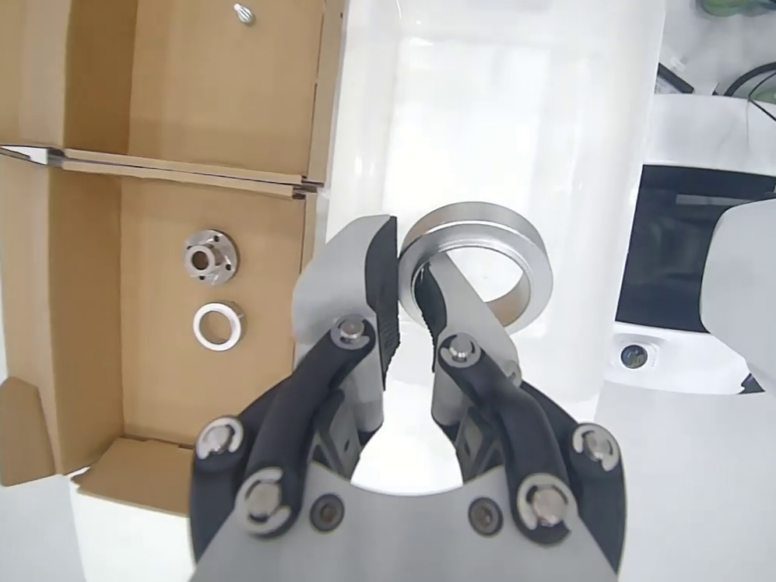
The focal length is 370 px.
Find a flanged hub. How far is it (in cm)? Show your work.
Pixel: (208, 254)
Endpoints: (210, 229), (210, 285)
Apparent size = 285 - 229 = 56 px
Real size ≈ 5.6 cm
Depth = focal length × real size / apparent size = 370 × 5.6 / 56 = 37.0 cm
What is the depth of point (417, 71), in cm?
33.8
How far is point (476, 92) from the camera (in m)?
0.338
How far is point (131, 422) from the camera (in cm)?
40.1
